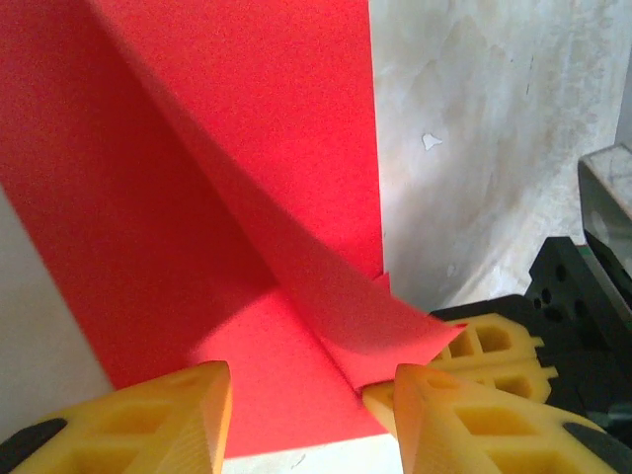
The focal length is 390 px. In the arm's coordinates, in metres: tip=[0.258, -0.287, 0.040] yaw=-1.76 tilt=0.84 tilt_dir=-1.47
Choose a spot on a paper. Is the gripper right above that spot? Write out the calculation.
Paper: at (197, 197)
Where the gripper would land: (249, 346)
Gap right in the picture ≈ -0.014 m
Gap up in the picture ≈ 0.044 m
Picture right, in the arm's axes = (cos(yaw), sin(yaw)) = (cos(-1.76), sin(-1.76)) = (-0.188, -0.982)
Picture up, in the arm's axes = (-sin(yaw), cos(yaw)) = (0.982, -0.188)
Move = gap right × picture right + gap up × picture up = -0.014 × (-0.188, -0.982) + 0.044 × (0.982, -0.188) = (0.046, 0.005) m
Target = tip + move = (0.258, -0.287) + (0.046, 0.005) = (0.304, -0.282) m
Distance to move = √(0.046² + 0.005²) = 0.046 m
Lined up (within 0.02 m)? 0.046 ≥ 0.02, so no
